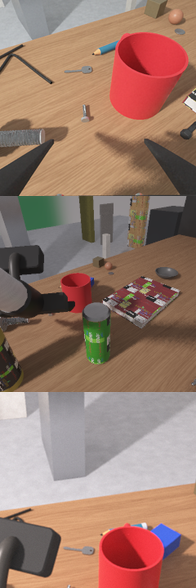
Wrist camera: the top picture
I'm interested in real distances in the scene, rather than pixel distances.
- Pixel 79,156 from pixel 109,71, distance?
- 6.6 inches.
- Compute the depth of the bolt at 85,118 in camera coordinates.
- 9.1 inches.
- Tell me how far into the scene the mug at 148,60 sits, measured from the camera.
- 10.0 inches.
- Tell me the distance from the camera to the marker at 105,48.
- 12.8 inches.
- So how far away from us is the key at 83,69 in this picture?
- 11.9 inches.
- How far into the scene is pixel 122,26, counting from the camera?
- 15.8 inches.
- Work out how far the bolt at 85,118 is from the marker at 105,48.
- 6.5 inches.
